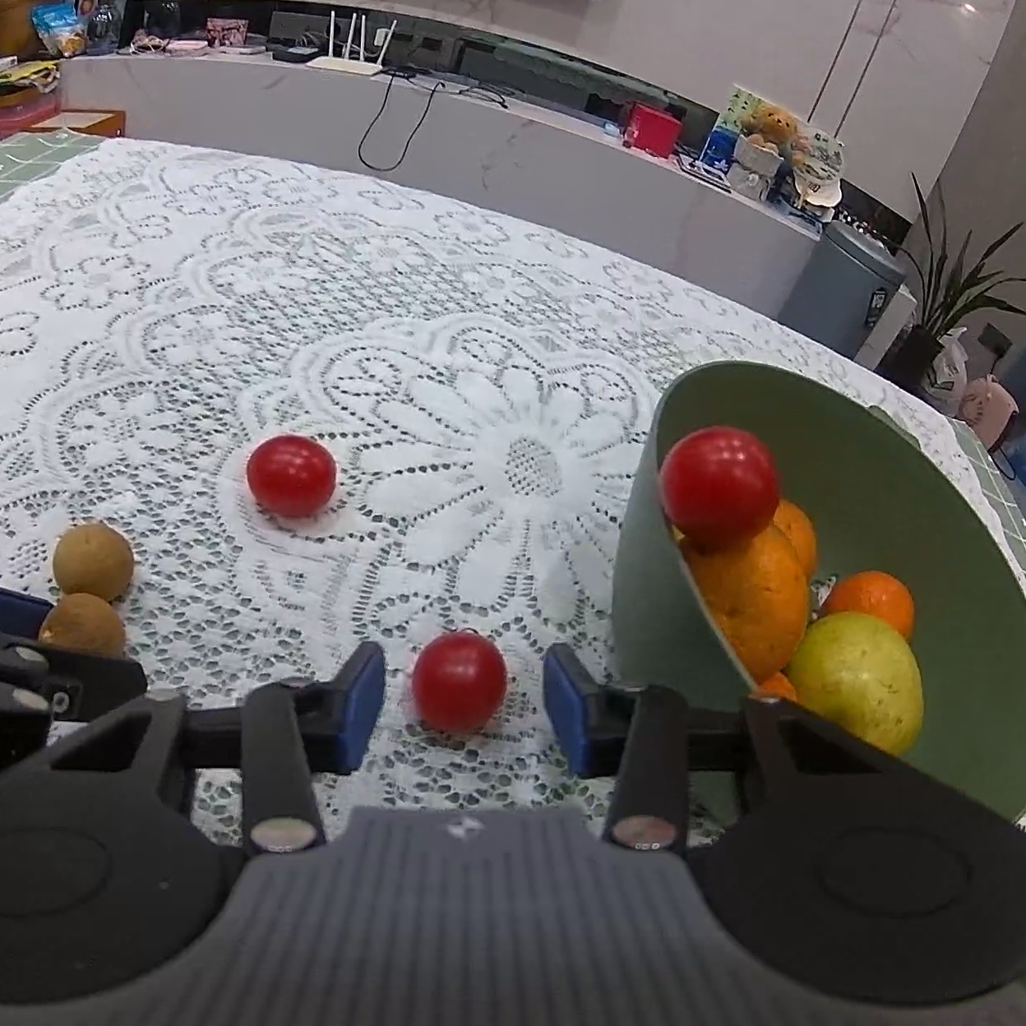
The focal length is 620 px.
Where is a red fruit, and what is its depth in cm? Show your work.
Pixel: (459, 681)
Endpoints: (459, 630), (459, 737)
Apparent size = 737 - 630 = 107 px
Physical size ≈ 3.2 cm
Depth = focal length × physical size / apparent size = 620 × 3.2 / 107 = 18.5 cm
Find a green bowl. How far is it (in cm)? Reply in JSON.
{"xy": [969, 533], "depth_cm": 21.1}
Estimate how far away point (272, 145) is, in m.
1.499
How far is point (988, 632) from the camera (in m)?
0.191
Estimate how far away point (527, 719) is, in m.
0.193
